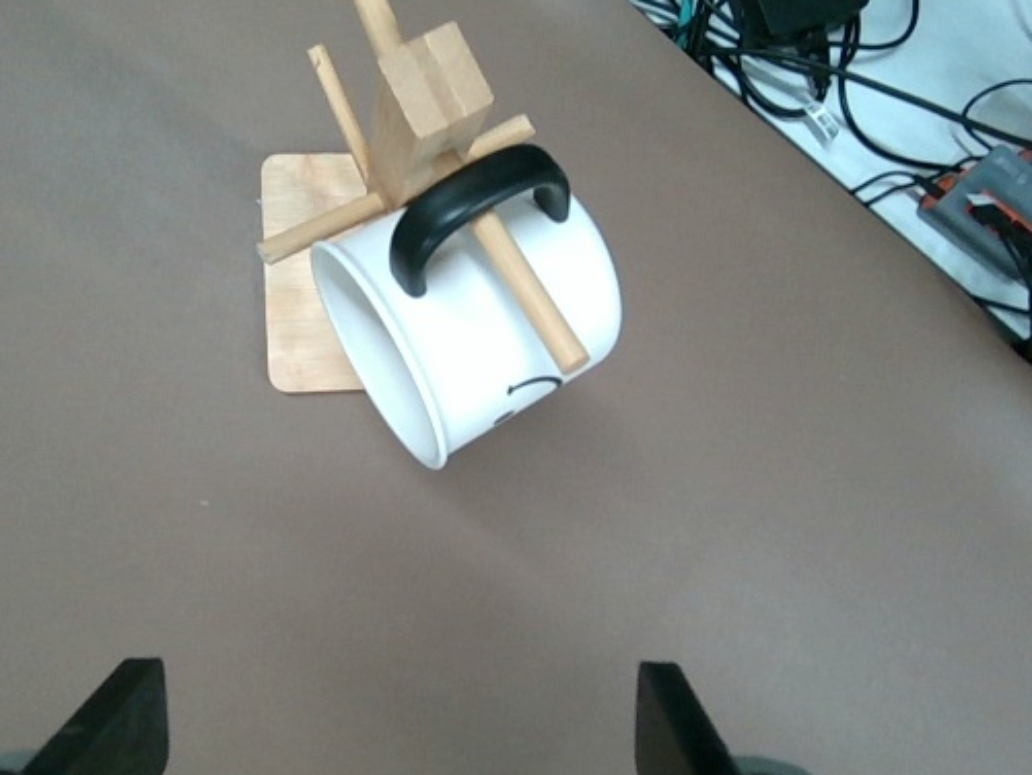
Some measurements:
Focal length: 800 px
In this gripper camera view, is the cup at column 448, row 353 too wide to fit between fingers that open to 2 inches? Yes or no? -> Yes
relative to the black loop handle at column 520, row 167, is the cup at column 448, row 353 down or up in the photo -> down
